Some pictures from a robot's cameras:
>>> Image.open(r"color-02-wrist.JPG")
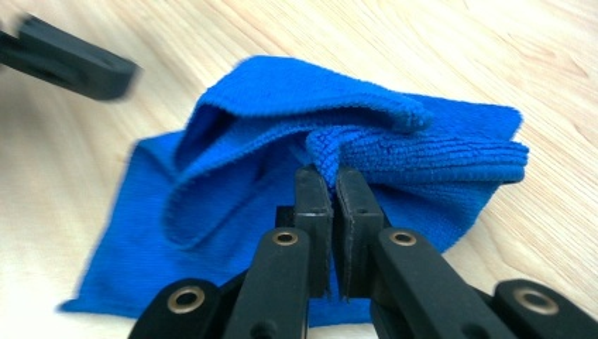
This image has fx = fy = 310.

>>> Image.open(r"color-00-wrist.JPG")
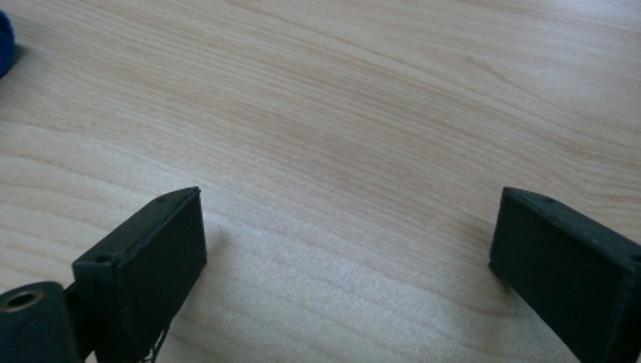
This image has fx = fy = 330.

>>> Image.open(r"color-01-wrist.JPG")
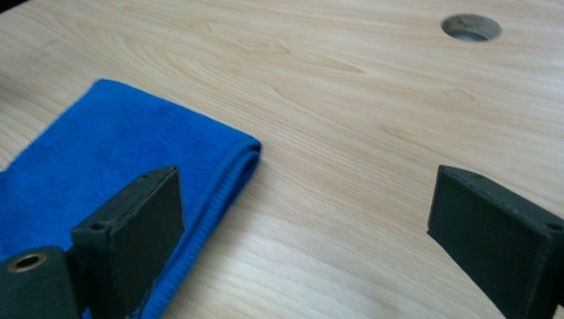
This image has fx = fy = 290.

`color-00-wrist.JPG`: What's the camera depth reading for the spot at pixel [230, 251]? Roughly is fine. 4 inches
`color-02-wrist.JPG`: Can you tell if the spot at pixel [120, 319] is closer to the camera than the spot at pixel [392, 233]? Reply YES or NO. NO
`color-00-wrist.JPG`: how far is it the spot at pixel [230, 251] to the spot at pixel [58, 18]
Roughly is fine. 6 inches
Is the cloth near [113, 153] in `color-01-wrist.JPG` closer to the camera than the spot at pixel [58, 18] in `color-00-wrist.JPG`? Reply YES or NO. NO
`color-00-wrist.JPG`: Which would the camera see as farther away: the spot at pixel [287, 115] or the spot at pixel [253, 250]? The spot at pixel [287, 115]
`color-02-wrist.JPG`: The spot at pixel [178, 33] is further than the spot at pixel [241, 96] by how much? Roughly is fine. 5 inches
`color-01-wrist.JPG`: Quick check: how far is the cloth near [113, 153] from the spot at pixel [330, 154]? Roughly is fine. 6 inches
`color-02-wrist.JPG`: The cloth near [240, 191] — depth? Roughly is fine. 6 inches
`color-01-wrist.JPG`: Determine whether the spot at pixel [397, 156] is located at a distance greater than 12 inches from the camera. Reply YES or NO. NO
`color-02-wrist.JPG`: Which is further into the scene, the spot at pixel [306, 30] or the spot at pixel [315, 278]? The spot at pixel [306, 30]
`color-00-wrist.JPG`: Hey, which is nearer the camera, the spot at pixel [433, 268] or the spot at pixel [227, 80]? The spot at pixel [433, 268]
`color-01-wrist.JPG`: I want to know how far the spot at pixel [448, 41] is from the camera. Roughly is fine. 10 inches
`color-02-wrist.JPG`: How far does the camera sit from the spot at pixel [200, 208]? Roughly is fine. 6 inches
